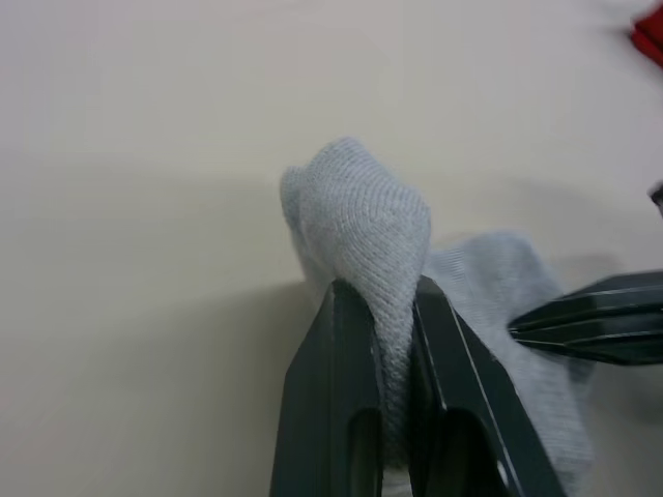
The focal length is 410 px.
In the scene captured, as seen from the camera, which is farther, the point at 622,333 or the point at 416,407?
the point at 622,333

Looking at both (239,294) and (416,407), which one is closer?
(416,407)

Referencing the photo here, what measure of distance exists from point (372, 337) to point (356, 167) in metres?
0.04

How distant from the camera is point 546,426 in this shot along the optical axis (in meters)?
0.13

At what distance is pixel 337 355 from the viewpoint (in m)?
0.06

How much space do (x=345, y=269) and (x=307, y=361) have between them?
21mm

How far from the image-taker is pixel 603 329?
14.0 centimetres

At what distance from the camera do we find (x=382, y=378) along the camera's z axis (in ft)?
0.21

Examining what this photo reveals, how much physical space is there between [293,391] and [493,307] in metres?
0.11

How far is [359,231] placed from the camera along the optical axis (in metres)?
0.08

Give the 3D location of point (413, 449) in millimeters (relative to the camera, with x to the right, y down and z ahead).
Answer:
(13, 33, 65)

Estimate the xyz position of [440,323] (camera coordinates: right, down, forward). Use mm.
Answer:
(18, 13, 67)

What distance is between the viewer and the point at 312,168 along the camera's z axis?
0.10 meters

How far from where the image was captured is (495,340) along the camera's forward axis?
146mm

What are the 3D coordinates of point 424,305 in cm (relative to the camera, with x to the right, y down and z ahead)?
(1.6, 1.0, 7.0)

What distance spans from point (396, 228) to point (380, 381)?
0.100ft

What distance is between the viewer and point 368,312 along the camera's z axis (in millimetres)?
69

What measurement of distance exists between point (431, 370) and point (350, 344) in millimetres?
13

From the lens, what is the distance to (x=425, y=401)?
2.37 inches
